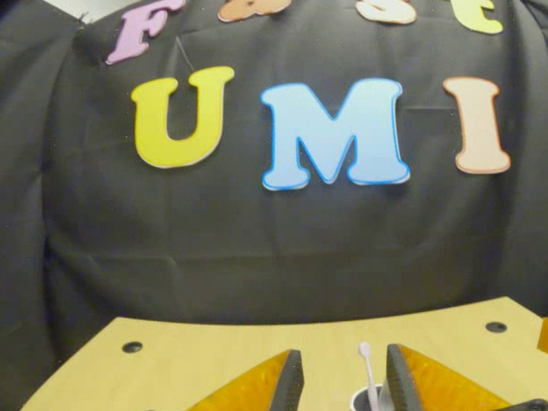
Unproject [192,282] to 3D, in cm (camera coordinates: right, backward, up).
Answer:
(-25.8, -82.7, -25.7)

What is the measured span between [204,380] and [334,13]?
1309 millimetres

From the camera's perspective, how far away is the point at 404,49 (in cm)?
76.9

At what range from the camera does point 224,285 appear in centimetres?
81.3

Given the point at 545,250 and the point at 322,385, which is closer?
the point at 322,385

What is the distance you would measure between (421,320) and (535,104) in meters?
0.987

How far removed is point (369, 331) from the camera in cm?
63.9

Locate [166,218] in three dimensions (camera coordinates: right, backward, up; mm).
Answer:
(-337, -849, -39)

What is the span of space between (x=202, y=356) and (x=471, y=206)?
0.901 m

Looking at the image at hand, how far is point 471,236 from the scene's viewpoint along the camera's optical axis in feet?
2.366

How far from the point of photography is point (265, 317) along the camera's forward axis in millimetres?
792

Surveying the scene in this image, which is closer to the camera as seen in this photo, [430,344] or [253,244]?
[430,344]

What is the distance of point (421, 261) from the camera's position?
74.1 centimetres

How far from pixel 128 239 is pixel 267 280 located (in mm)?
488

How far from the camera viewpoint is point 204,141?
849 mm

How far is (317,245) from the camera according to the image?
2.574 feet
